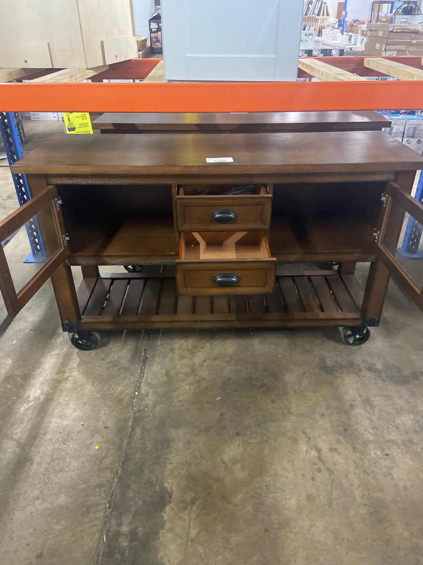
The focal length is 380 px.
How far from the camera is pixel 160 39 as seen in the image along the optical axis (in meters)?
4.82

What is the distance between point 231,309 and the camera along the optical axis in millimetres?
2051

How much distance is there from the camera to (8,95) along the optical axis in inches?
46.1

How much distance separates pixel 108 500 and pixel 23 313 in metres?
1.28

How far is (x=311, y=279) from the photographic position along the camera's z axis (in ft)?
7.29

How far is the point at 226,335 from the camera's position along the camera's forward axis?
6.62ft

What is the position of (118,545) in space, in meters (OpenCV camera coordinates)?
(-0.29, 0.83, 1.20)

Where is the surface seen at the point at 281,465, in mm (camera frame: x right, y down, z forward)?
(259, 680, 1414)

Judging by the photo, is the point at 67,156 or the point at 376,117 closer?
the point at 67,156

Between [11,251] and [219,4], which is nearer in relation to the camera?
[219,4]

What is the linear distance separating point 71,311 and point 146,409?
571 millimetres

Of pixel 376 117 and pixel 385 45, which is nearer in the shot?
pixel 376 117

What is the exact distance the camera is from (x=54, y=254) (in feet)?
5.11

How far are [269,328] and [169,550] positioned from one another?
3.70 feet

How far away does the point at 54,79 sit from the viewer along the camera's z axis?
1.19 meters

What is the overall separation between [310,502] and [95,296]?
141cm

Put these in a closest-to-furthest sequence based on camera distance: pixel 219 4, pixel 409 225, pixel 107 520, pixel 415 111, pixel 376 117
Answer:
pixel 219 4
pixel 107 520
pixel 376 117
pixel 409 225
pixel 415 111

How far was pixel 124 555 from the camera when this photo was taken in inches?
46.4

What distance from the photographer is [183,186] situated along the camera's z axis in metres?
1.78

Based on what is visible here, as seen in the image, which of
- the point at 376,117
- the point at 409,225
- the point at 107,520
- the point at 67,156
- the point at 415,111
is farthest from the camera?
the point at 415,111

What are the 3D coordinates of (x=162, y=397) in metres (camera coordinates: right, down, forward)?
(-0.22, 0.51, 1.68)

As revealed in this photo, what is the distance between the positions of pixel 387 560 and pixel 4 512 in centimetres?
125

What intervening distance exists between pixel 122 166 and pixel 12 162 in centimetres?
151
